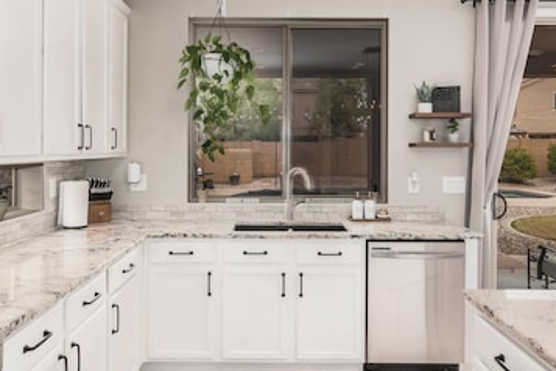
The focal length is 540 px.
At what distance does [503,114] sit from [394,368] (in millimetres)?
1941

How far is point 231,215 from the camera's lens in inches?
157

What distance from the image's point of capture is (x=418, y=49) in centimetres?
398

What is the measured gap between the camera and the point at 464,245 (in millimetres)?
3429

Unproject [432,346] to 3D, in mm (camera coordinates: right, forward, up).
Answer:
(966, 3482, -1005)

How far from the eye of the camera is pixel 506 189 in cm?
413

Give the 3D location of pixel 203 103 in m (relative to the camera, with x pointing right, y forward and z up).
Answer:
(-0.53, 3.73, 0.58)

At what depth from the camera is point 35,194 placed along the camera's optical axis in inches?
127

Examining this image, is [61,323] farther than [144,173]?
No

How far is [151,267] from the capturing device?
11.0 ft

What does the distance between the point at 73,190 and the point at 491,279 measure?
9.60 ft

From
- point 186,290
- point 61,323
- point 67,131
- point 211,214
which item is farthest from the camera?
point 211,214

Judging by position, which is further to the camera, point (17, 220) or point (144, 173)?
point (144, 173)

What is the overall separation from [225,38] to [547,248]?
297 centimetres

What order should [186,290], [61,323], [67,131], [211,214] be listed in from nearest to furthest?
[61,323] < [67,131] < [186,290] < [211,214]

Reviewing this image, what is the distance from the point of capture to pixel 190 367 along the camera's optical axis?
11.4ft

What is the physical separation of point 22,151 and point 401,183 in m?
2.68

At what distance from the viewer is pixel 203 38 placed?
399 cm

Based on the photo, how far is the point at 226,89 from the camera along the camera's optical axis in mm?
3711

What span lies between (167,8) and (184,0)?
14cm

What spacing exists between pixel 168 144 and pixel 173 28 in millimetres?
859

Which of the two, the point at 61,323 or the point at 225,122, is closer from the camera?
the point at 61,323

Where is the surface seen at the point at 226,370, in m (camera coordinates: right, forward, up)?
(-0.33, 3.49, -1.16)
